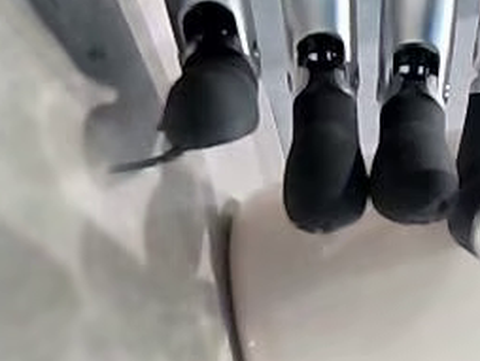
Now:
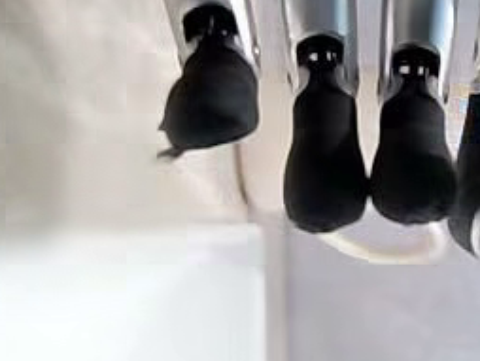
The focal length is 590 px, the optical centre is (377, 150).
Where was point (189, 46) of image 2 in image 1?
on the gripper
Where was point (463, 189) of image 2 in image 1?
on the gripper
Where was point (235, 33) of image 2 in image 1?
on the gripper
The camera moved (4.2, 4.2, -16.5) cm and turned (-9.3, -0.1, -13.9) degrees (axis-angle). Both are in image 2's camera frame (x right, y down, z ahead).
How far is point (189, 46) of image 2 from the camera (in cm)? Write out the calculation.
In image 1: it moves with the camera, so can't triangulate
Depth ≈ 12.9 cm
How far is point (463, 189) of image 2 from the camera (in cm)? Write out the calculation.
In image 1: it moves with the camera, so can't triangulate
Depth ≈ 12.2 cm
